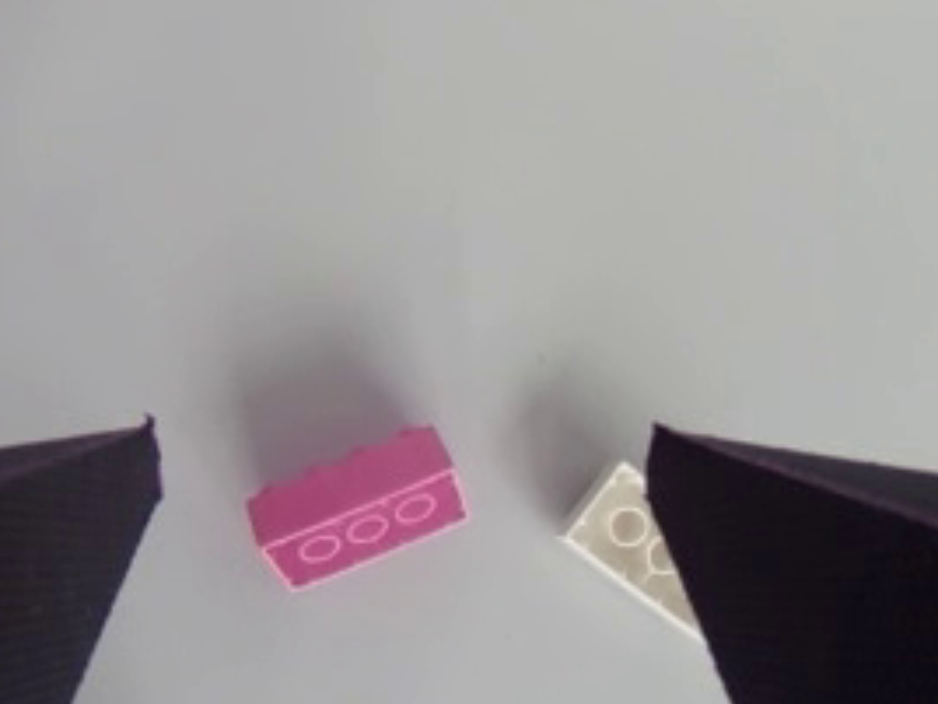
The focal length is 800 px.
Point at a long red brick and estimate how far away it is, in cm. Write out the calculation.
Pixel: (348, 513)
Opposite edges: (261, 547), (452, 469)
Span in the image = sqrt((452 - 261)^2 + (547 - 469)^2) = 206 px
Physical span ≈ 6.1 cm
Depth = focal length * physical span / span in the image = 800 * 6.1 / 206 = 23.7 cm
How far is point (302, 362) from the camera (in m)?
0.273
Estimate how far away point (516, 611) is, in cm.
24.6
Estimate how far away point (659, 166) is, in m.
0.299
